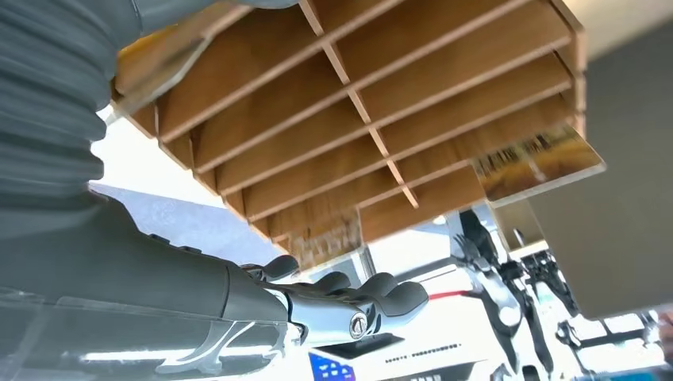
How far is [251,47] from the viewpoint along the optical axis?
165 mm

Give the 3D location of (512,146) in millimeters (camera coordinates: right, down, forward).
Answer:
(103, -28, 198)

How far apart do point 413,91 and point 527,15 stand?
63mm

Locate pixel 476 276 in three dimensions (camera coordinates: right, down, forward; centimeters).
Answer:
(78.1, 45.3, 188.2)

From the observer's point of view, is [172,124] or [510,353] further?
[510,353]

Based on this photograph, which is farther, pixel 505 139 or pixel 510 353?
pixel 510 353

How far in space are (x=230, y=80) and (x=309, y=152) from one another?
0.182 ft

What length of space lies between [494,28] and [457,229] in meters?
2.06

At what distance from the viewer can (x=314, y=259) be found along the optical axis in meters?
0.23

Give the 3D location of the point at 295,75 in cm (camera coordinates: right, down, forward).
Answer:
(-2.1, -6.4, 18.2)

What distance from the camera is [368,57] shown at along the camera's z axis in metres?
0.17

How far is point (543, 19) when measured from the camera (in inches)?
6.30

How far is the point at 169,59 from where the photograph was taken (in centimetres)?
14.9

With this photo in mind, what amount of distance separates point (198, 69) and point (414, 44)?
110 mm

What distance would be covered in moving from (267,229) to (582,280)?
247 millimetres

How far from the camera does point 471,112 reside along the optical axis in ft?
0.62

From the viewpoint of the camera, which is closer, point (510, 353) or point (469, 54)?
point (469, 54)

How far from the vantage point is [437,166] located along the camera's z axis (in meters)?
0.21

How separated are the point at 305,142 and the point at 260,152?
0.099 ft

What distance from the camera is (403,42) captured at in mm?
161

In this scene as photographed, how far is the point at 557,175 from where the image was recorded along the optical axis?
0.18m
